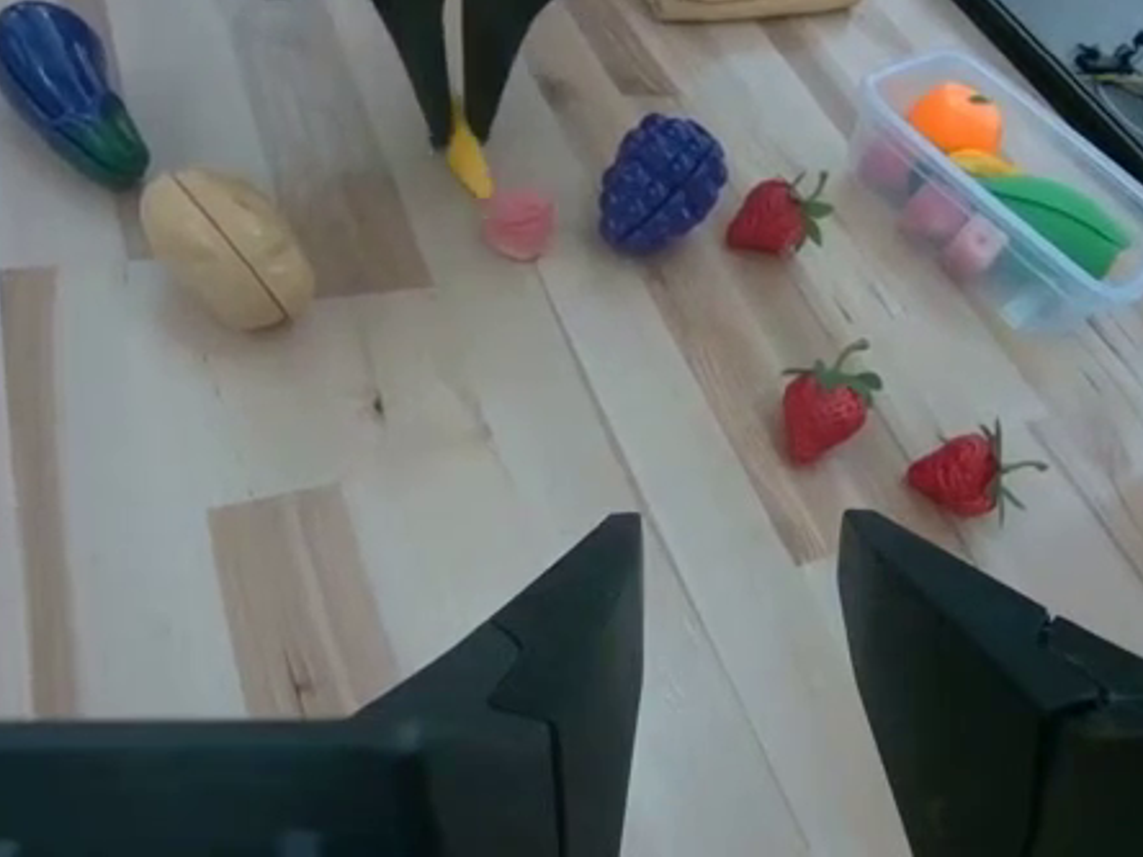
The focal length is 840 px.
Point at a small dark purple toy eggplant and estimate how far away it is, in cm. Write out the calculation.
Pixel: (47, 57)
Edge pixels: (19, 4), (110, 185)
Apparent size = sqrt((110 - 19)^2 + (185 - 4)^2) = 203 px
Real size: about 6.9 cm
Depth = focal length * real size / apparent size = 840 * 6.9 / 203 = 28.6 cm
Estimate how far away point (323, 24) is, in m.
0.389
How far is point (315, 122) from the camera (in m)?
0.350
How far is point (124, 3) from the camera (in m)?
0.354
